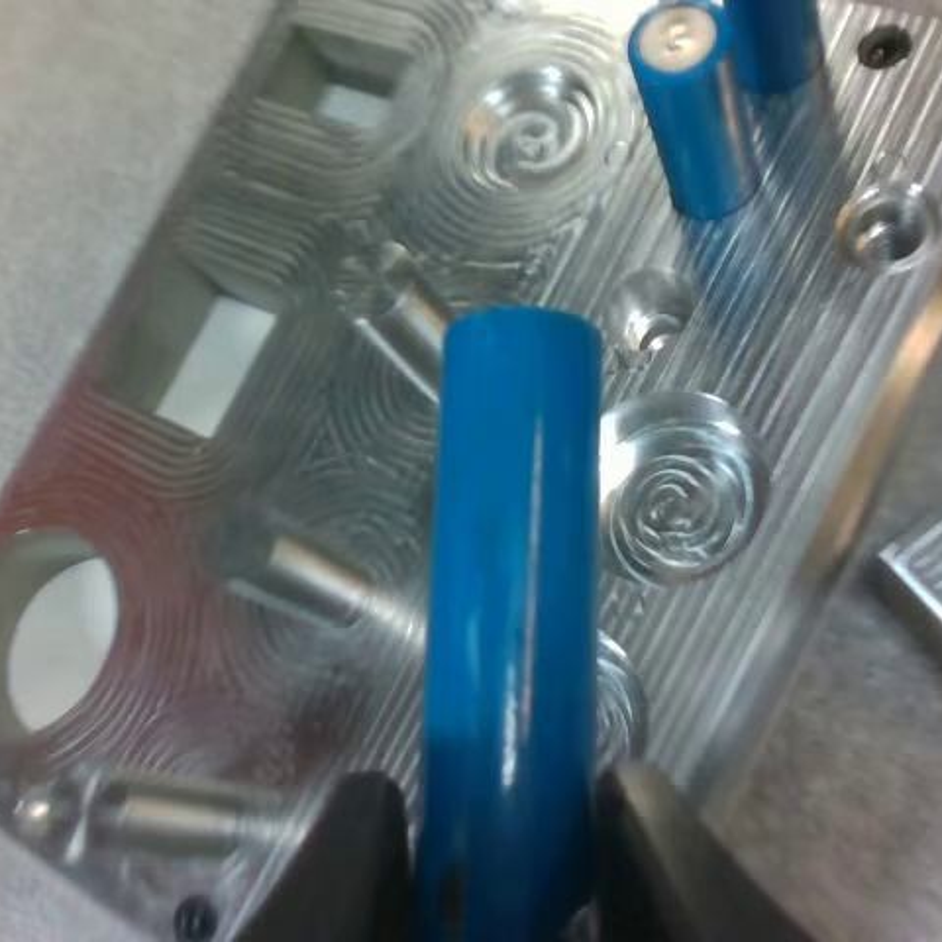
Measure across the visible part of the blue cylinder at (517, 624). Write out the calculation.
Physical size ≈ 1.4 cm
Opposite edges: (428, 622), (595, 627)
Apparent size = √((595 − 428)² + (627 − 622)²) = 167 px
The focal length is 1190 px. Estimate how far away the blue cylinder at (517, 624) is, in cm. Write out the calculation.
Depth = focal length × physical size / apparent size = 1190 × 1.4 / 167 = 10.0 cm
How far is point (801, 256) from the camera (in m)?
0.239
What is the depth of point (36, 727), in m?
0.281
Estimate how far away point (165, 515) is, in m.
0.277
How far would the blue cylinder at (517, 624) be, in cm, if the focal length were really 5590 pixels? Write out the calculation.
Depth = focal length × physical size / apparent size = 5590 × 1.4 / 167 = 46.9 cm
